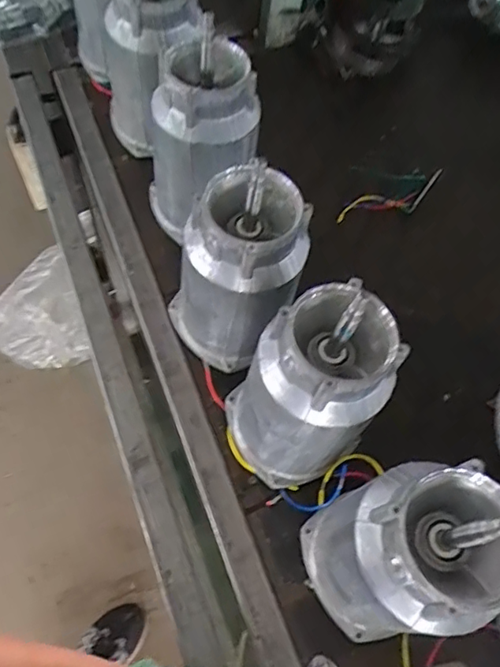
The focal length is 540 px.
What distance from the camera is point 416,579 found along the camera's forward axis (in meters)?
0.343

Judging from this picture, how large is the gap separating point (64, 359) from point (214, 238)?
108.8 centimetres

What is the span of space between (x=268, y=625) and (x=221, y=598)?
2.004 feet

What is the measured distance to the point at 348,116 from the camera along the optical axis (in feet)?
2.710

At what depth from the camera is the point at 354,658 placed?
0.504m

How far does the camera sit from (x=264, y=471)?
55.7cm

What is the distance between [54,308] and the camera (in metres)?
1.328

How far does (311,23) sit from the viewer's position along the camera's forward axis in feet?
2.895

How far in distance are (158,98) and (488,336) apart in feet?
1.647

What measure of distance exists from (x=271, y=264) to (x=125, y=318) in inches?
39.26

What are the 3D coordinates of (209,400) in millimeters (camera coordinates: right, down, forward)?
(-46, 76, 611)

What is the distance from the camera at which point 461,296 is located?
70.0 cm

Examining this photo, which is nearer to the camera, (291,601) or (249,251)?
(249,251)

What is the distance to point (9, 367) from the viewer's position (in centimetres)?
147.4

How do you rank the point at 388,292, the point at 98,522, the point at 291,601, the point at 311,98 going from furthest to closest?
the point at 98,522 > the point at 311,98 > the point at 388,292 > the point at 291,601

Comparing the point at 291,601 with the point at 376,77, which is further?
the point at 376,77

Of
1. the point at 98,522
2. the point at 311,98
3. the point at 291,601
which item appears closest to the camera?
the point at 291,601

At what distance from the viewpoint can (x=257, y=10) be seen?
2.860ft

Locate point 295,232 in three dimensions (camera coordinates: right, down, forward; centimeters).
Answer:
(4.0, -8.9, 47.5)

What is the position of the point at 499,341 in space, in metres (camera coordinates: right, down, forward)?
(0.328, 0.011, 0.703)

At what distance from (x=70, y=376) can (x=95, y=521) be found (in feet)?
1.334

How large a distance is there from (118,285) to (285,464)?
851 mm

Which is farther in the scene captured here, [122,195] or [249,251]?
[122,195]
